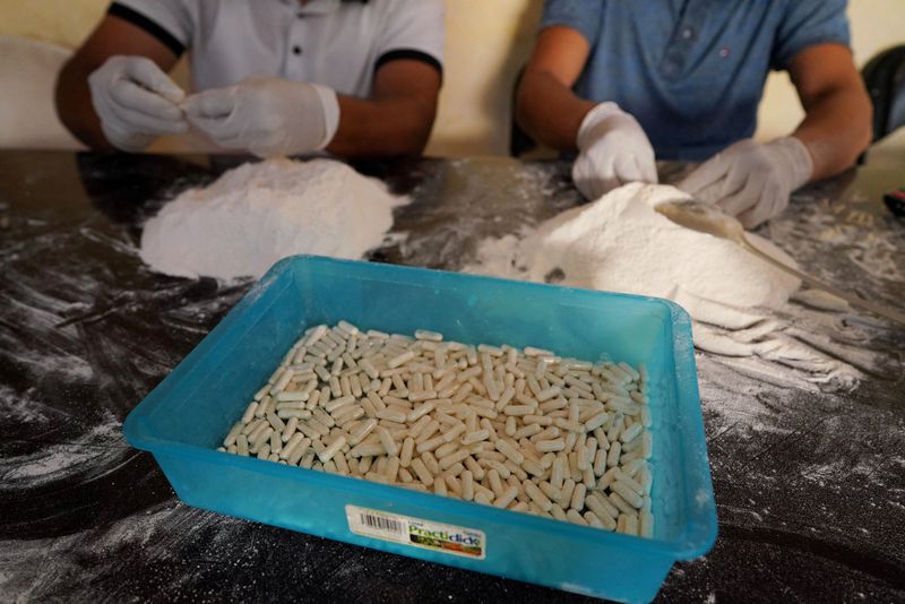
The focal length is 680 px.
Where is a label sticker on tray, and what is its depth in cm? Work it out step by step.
Pixel: (416, 532)
Edge pixels: (346, 517), (485, 546)
Span in pixels = sqrt((485 - 346)^2 + (546 - 517)^2) = 142 px
Physical span: about 7.6 cm
Distance from the camera = focal length * physical span / span in pixels = 680 * 7.6 / 142 = 36.4 cm
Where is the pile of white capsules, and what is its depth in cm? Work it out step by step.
Pixel: (463, 423)
Edge pixels: (259, 393), (649, 454)
Span in pixels = sqrt((649 - 259)^2 + (454 - 393)^2) = 395 px
Physical span: about 26.0 cm
Distance from the camera = focal length * physical span / span in pixels = 680 * 26.0 / 395 = 44.8 cm
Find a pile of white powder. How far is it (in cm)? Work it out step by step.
Pixel: (644, 256)
Edge pixels: (485, 242), (798, 281)
Span in pixels = sqrt((798 - 485)^2 + (281 - 242)^2) = 315 px
Physical span: about 27.6 cm
Distance from the camera = focal length * physical span / span in pixels = 680 * 27.6 / 315 = 59.6 cm
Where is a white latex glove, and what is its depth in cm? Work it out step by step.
Pixel: (267, 117)
Edge pixels: (186, 113), (338, 119)
Span in pixels = sqrt((338 - 186)^2 + (119 - 113)^2) = 152 px
Physical span: about 16.4 cm
Distance from the camera = focal length * physical span / span in pixels = 680 * 16.4 / 152 = 73.4 cm
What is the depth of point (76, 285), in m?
0.606
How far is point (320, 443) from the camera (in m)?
0.430
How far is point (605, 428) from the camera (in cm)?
44.4
